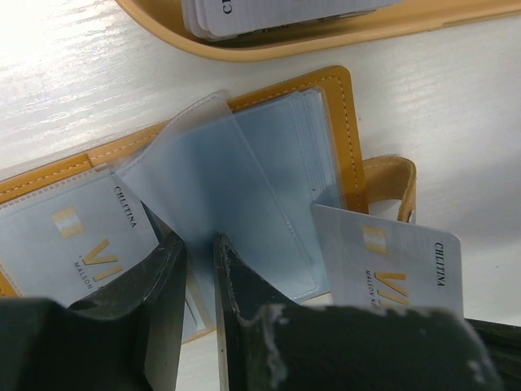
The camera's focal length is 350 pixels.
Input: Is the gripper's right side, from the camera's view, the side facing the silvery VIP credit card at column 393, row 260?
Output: yes
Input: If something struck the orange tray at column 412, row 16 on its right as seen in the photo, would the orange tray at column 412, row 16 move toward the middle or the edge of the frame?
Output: the middle
